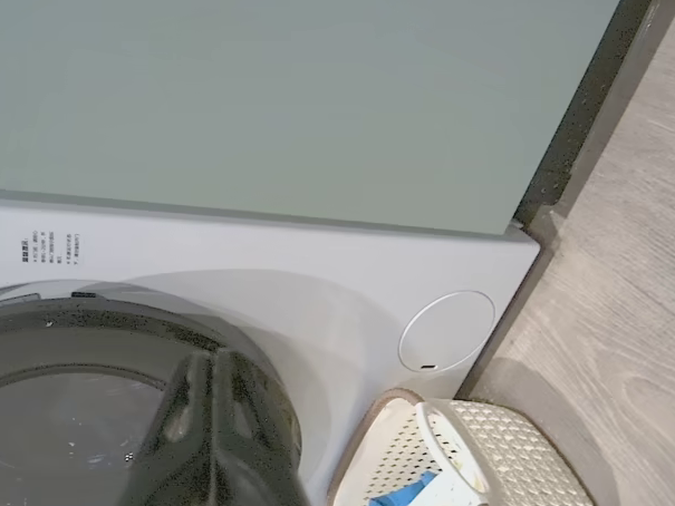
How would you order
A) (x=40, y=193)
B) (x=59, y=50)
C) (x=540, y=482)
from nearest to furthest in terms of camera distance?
(x=59, y=50) → (x=40, y=193) → (x=540, y=482)

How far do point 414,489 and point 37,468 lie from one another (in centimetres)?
44.2

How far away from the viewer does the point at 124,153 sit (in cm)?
39.4

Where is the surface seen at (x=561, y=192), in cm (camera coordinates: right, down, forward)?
(22.2, -6.0, 61.8)

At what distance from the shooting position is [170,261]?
453 millimetres

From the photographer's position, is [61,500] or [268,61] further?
[61,500]

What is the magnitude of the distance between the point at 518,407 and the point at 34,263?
1.708 ft

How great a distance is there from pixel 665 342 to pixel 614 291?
0.214 feet

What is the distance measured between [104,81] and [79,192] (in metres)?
0.085

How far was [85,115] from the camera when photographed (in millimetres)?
371

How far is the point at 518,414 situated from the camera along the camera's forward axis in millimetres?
613

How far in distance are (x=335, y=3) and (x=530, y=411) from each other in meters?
0.458

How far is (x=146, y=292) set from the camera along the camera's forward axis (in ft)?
1.512

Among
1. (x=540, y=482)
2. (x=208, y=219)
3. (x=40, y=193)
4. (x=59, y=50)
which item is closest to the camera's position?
(x=59, y=50)

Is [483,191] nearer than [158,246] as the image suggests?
No

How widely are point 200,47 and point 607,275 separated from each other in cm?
42.3

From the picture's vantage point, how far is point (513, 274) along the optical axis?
60.9 cm

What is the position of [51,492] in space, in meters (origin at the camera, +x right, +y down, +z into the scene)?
(-0.329, 0.281, 0.569)

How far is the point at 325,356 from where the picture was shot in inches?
22.51

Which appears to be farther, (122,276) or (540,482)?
(540,482)

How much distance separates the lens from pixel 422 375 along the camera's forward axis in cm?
64.2

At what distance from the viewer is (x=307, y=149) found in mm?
451

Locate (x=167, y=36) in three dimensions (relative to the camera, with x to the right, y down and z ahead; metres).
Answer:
(-0.115, -0.149, 0.369)
